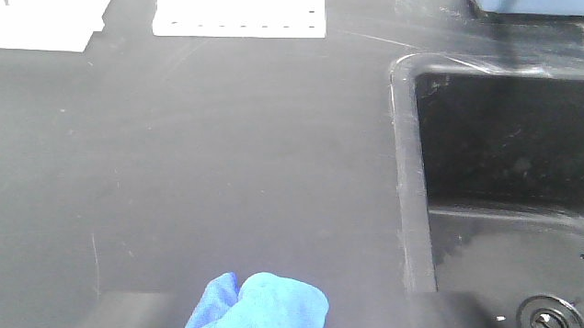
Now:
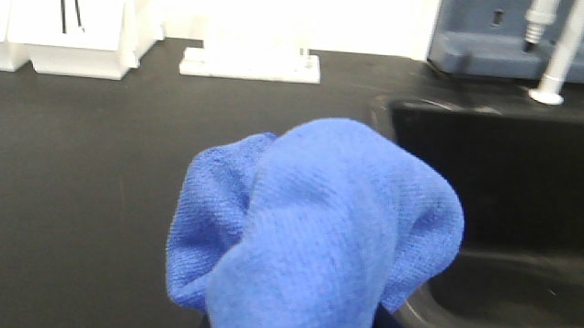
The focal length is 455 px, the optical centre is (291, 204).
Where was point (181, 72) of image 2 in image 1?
[155, 32]
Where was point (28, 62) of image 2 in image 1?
out of view
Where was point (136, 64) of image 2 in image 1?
[101, 27]
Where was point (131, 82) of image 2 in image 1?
[95, 54]
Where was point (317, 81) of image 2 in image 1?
[323, 34]
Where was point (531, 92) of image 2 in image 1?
out of view
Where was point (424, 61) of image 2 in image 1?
out of view
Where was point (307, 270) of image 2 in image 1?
out of view
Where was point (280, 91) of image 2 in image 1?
[278, 56]
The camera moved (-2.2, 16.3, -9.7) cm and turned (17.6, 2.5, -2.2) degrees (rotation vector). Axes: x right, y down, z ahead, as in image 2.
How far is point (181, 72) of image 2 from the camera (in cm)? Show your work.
In image 1: (155, 32)
Lens distortion: small
Without the rotation = (155, 32) rotated by (-17.6, -2.5, 2.2) degrees = (146, 173)
Parallax in y = 173 - 72 = 101 px
Pixels from centre = 173 - 204 = -31 px
Depth = (focal length × move down - pixels from centre × move ahead) / parallax = (455 × 16.3 - (-31) × (-9.7)) / 101 = (7416.5 - 300.7) / 101 = 7115.8 / 101 = 70.5 cm
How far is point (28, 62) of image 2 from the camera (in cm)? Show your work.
In image 1: out of view, so can't triangulate
Depth by eye ≈ 70.3 cm
